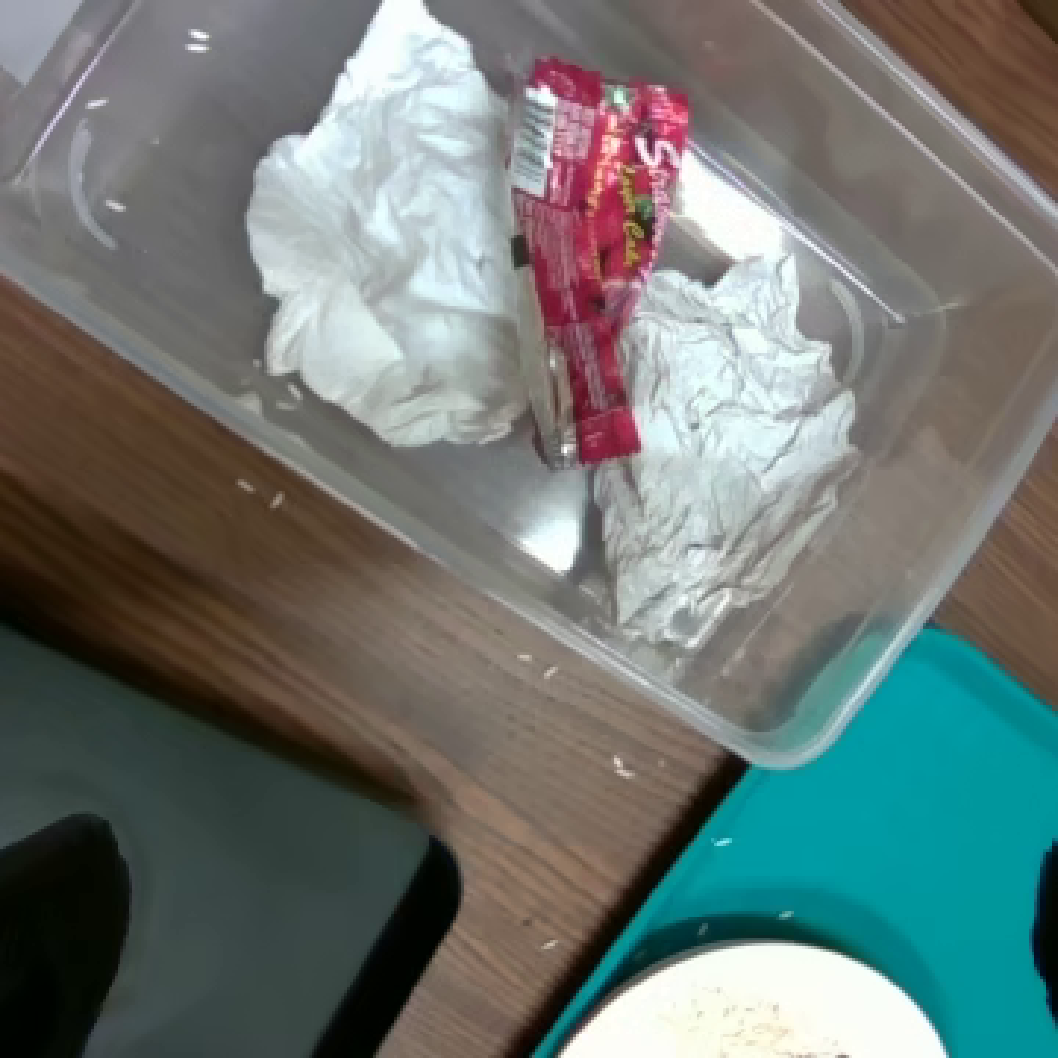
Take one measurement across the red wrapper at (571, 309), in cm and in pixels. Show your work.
Physical size ≈ 13.2 cm
Edges: (549, 459), (607, 81)
Apparent size = √((607 - 549)² + (459 - 81)²) = 382 px
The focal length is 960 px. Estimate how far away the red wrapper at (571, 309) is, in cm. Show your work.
Distance = focal length × physical size / apparent size = 960 × 13.2 / 382 = 33.2 cm
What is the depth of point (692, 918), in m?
0.388
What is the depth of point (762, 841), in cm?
39.1
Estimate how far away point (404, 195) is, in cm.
31.8
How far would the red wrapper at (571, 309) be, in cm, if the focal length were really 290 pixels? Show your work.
Distance = focal length × physical size / apparent size = 290 × 13.2 / 382 = 10.0 cm
